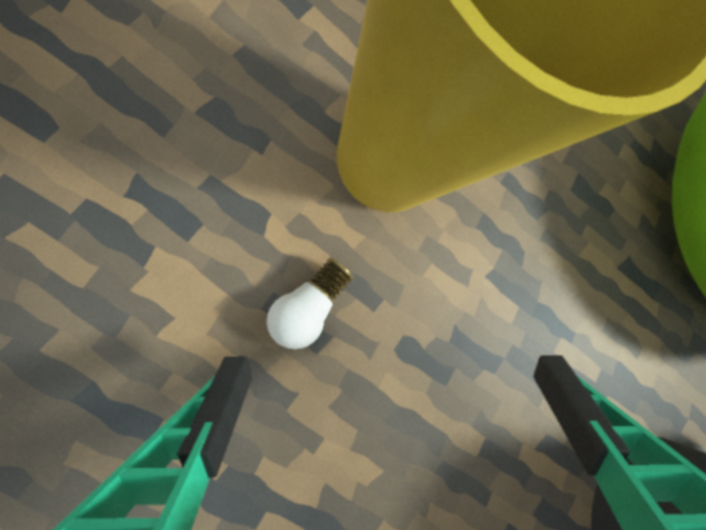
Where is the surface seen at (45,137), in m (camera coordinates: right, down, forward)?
(-0.117, -0.048, 0.142)

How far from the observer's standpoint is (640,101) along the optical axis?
0.198ft

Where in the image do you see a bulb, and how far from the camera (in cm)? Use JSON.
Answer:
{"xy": [307, 307], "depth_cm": 13.8}

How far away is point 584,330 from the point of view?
18.9 centimetres

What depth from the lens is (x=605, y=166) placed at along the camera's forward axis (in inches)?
7.96

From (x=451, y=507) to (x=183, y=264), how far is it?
6.40 inches

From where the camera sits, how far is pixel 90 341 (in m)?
0.14

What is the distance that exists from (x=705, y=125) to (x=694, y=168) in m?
0.02

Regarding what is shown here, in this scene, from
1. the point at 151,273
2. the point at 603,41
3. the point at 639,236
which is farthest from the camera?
the point at 639,236

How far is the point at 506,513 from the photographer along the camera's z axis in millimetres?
169

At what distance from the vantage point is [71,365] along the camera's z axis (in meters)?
0.14

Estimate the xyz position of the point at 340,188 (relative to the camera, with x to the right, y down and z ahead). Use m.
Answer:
(-0.005, -0.035, 0.166)

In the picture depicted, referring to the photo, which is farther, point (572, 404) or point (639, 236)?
point (639, 236)

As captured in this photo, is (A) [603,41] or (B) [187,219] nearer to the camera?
(A) [603,41]

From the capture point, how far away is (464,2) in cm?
5.4

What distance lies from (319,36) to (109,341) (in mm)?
159

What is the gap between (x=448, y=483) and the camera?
6.46 inches

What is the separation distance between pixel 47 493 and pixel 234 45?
0.19 meters

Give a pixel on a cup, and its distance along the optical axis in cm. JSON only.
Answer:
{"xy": [491, 101], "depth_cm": 6.4}
